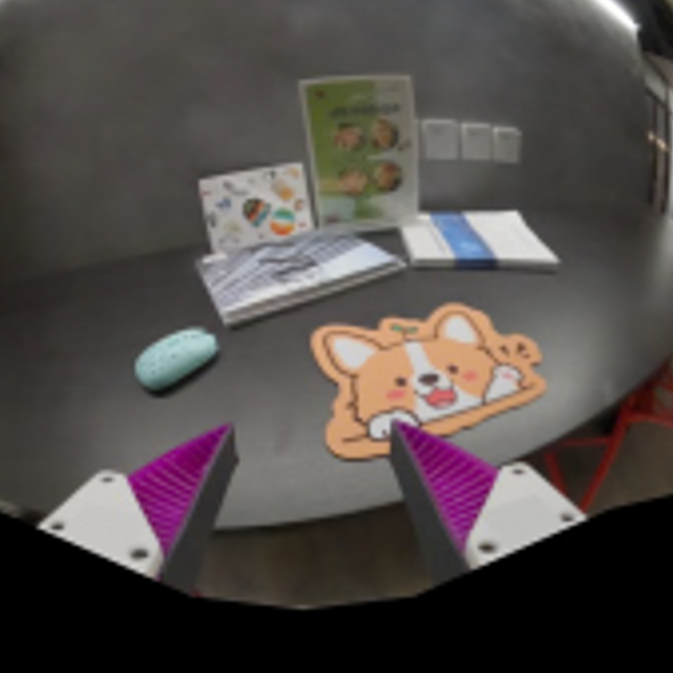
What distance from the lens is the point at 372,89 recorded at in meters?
0.51

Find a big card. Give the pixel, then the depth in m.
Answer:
(360,145), 0.575 m

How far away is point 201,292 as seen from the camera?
52.7 centimetres

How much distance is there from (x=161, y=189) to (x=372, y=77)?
47.4 cm

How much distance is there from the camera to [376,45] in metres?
0.52

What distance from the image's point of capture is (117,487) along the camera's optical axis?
8.8cm

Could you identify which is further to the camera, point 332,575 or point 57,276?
point 332,575

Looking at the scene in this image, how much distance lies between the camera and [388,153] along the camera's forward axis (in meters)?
0.59

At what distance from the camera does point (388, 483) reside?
27.3cm

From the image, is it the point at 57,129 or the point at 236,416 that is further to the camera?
the point at 57,129

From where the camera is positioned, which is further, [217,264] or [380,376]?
[217,264]

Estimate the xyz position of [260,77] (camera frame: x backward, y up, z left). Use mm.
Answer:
(-518, 489, 135)

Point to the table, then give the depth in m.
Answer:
[97, 428], 0.305 m

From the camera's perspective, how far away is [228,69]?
1.615 ft

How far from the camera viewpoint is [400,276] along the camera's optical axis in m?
0.55

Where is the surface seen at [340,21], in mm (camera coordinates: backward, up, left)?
(-473, 610, -27)

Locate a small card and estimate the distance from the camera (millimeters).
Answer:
(252, 201), 627 millimeters

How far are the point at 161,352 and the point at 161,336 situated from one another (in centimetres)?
9.4

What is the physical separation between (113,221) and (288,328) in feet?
1.65

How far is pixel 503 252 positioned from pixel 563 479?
105.9cm
